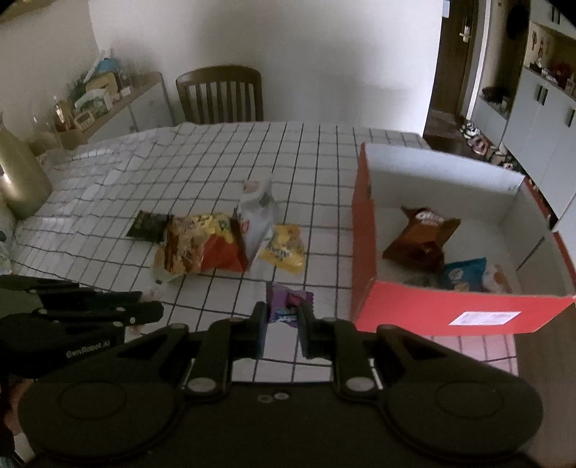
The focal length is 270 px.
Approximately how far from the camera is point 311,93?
3.521ft

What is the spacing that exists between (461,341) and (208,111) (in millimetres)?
1309

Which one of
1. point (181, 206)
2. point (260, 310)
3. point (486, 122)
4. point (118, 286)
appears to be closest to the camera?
point (260, 310)

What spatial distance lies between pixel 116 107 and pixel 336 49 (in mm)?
933

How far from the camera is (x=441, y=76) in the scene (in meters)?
2.019

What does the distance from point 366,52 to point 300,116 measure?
0.449 metres

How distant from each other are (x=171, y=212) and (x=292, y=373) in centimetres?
30.7

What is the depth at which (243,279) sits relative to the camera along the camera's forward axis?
32.1 cm

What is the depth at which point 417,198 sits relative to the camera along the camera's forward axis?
35.7 cm

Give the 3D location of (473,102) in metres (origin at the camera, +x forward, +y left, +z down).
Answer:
(1.987, -2.010, -1.503)

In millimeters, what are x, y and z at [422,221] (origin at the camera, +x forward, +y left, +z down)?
(293, -170, -29)

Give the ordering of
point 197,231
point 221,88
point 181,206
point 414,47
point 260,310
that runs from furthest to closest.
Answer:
point 221,88 → point 414,47 → point 181,206 → point 197,231 → point 260,310

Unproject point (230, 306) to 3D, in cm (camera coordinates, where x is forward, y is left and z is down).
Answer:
(29.9, 6.0, 7.0)

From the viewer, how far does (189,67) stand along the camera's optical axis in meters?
0.998

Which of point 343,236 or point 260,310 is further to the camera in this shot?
point 343,236

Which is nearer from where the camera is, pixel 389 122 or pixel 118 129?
pixel 118 129

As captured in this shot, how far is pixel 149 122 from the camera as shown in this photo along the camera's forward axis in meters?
1.011

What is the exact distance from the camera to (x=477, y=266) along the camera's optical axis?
0.841ft

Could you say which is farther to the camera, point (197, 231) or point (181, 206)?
point (181, 206)

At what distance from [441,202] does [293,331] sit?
286 millimetres

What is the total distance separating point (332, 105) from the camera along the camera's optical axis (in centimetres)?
110.5

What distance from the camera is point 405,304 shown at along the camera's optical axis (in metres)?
0.203

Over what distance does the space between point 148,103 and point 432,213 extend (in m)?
1.192
